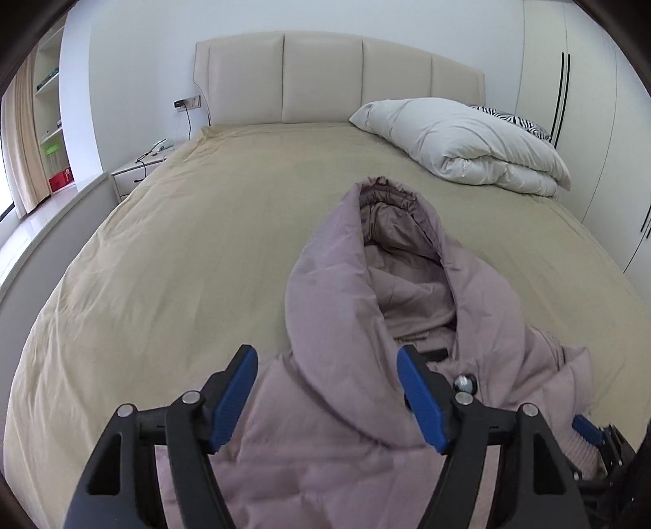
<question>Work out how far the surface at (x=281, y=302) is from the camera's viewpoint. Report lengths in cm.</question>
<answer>~28 cm</answer>
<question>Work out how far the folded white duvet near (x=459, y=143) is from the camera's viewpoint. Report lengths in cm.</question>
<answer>~56 cm</answer>
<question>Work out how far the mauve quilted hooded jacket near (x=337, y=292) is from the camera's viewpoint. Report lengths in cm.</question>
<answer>~22 cm</answer>
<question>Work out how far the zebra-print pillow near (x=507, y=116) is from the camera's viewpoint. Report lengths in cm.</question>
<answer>~74 cm</answer>
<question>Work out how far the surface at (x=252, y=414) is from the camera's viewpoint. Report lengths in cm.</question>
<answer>~16 cm</answer>
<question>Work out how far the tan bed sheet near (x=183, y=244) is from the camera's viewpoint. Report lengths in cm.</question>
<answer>~36 cm</answer>
